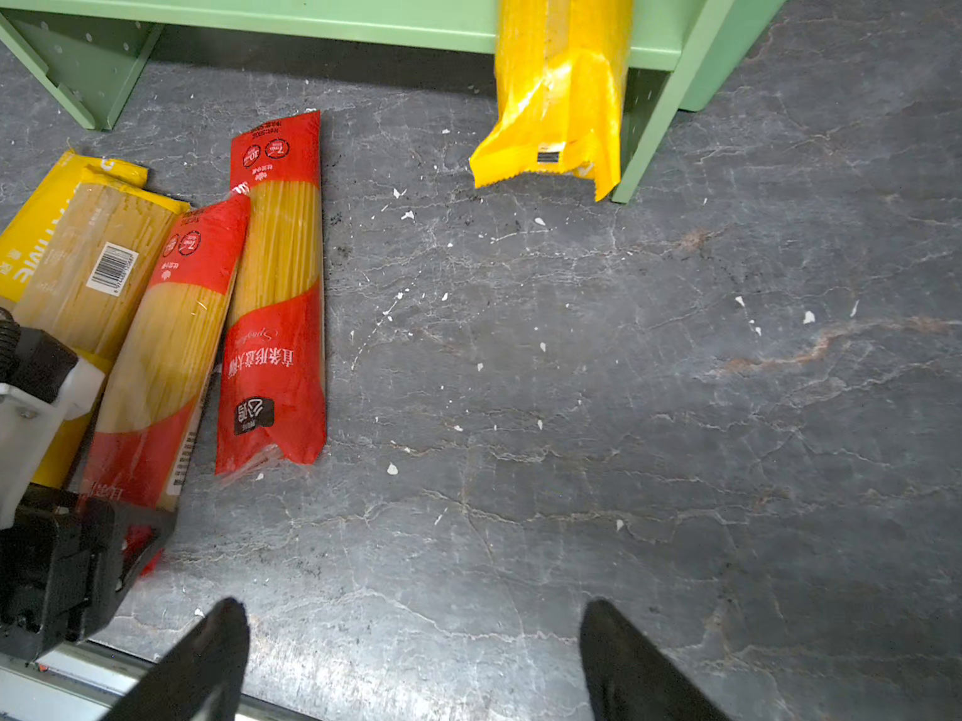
the yellow-ended bag at pixel (562, 40) along-axis offset from the fingertips: 6 inches
tool tip to the barcode spaghetti bag at pixel (273, 380) along axis: 8 inches
shift to point the fingers at the yellow-ended bag at pixel (562, 40): right 2 inches, then up 5 inches
required lateral move for the barcode spaghetti bag at pixel (273, 380): left
